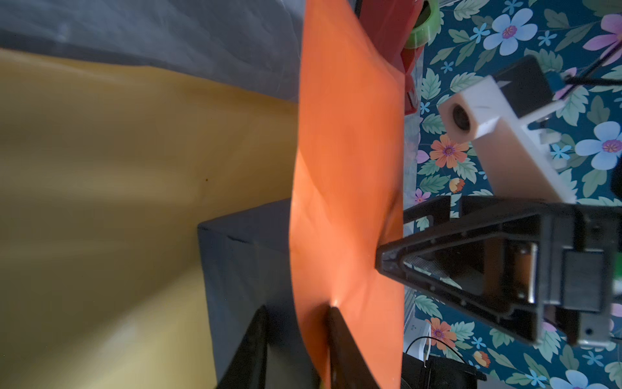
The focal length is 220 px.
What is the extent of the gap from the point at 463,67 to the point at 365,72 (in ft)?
2.149

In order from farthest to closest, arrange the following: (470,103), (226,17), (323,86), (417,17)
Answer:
(417,17) → (470,103) → (226,17) → (323,86)

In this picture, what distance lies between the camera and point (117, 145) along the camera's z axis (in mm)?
84

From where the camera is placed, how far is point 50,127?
71 mm

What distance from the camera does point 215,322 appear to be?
0.112m

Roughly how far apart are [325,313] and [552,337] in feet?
2.472

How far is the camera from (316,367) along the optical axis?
66 mm

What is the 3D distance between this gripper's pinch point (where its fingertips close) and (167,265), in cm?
6.5

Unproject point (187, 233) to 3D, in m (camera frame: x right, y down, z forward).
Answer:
(-0.056, 0.018, 0.107)

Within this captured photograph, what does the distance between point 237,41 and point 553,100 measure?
0.177 meters

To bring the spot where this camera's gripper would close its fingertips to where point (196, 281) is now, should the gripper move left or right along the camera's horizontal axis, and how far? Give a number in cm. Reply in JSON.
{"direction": "left", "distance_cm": 5.4}

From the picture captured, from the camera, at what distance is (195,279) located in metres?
0.111

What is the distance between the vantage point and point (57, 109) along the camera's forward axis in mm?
72

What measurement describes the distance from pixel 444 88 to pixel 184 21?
67.8 cm

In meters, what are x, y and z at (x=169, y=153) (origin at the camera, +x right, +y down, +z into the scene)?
(-0.059, -0.018, 0.098)

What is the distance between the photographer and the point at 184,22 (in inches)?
3.94

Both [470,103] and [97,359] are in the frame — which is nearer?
[97,359]

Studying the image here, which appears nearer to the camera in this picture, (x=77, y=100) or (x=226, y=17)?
(x=77, y=100)

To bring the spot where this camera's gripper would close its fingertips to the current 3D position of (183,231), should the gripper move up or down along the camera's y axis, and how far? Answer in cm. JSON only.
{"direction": "up", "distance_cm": 3.4}

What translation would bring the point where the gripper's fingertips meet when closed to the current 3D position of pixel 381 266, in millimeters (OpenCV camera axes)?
(43, -15, 20)

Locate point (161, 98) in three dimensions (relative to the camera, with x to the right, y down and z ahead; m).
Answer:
(-0.061, -0.039, 0.094)

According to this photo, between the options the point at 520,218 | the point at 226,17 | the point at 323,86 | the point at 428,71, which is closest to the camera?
the point at 323,86

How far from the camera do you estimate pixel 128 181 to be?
3.44 inches

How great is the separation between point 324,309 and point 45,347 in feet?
0.313

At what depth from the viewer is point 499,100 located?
0.436 ft

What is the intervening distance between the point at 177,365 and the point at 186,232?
61mm
